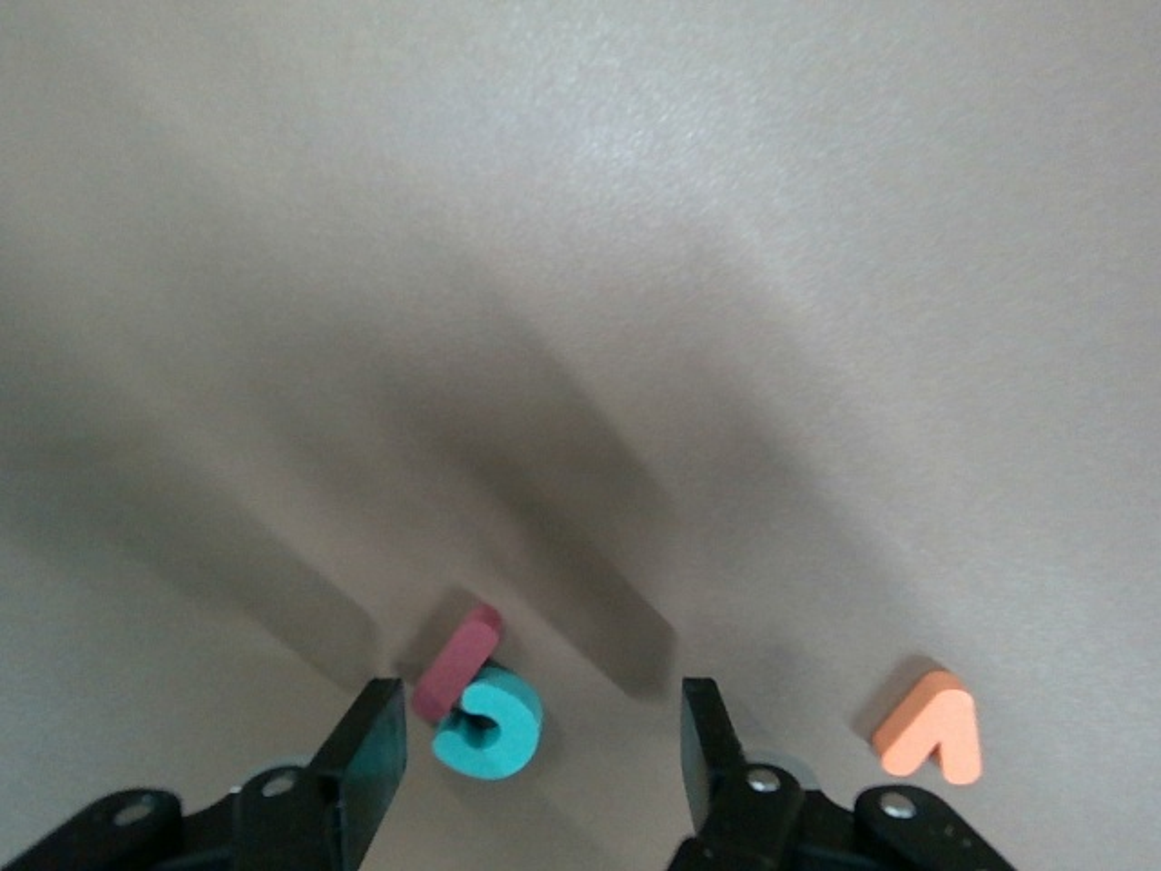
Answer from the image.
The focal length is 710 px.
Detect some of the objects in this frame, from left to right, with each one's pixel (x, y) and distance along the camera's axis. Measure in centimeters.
pink foam piece: [439, 688]; 15.8 cm
teal foam number: [494, 732]; 16.2 cm
orange foam number: [936, 717]; 15.8 cm

